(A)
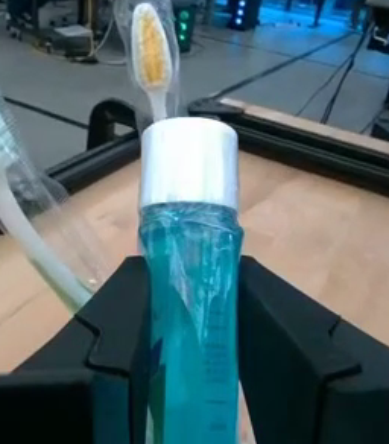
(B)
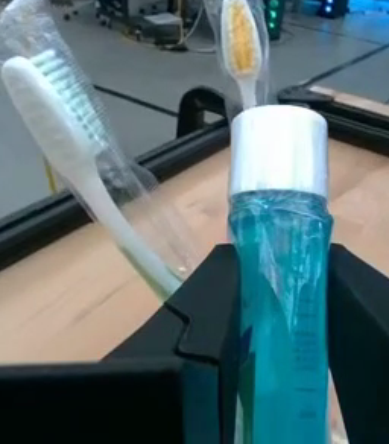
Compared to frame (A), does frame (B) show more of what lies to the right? No.
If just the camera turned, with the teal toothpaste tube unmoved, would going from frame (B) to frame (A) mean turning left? No.
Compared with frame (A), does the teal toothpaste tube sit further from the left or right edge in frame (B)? Left.
